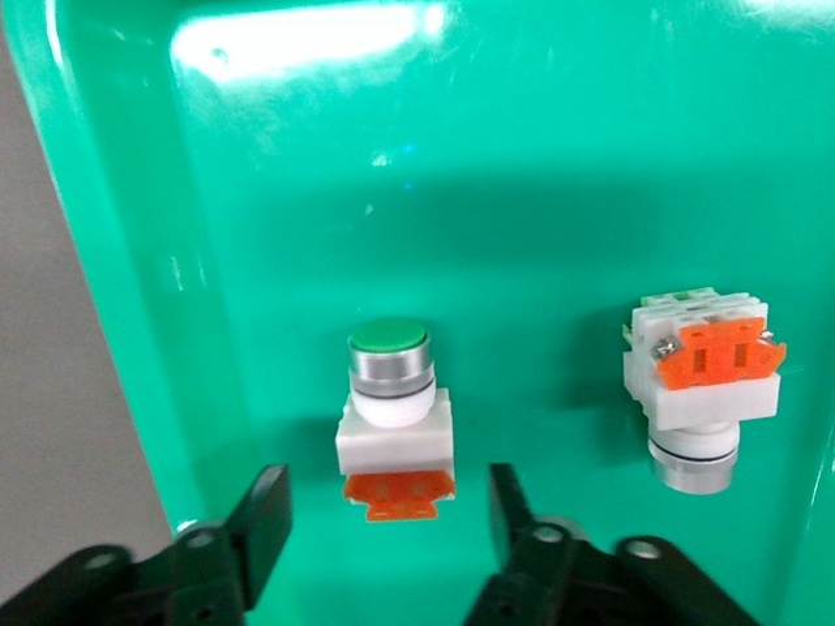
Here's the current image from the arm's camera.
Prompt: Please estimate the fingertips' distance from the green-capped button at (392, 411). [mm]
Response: 34

